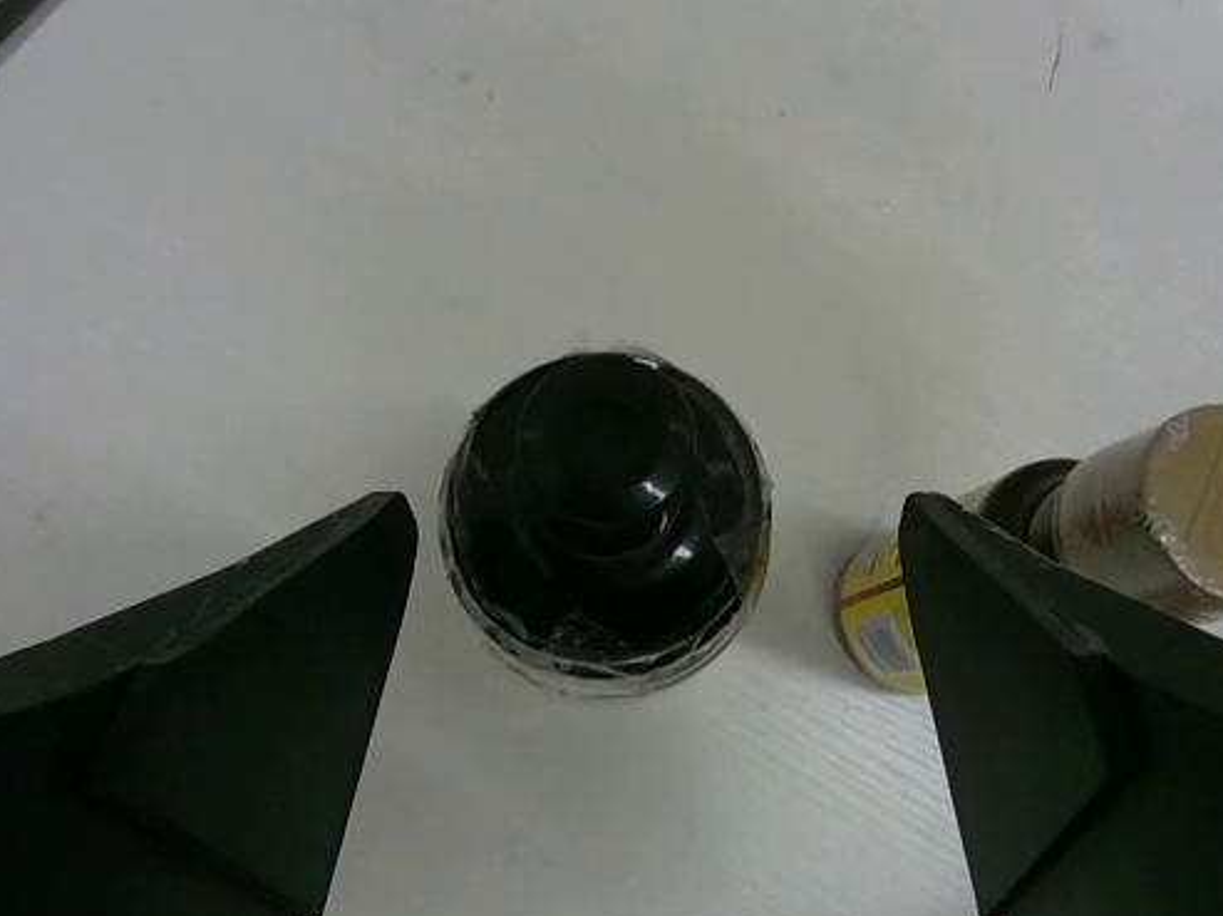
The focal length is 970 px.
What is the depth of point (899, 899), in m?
0.25
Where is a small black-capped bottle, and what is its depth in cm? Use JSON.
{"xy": [606, 482], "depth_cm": 13.3}
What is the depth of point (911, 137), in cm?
31.6
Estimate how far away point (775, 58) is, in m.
0.32
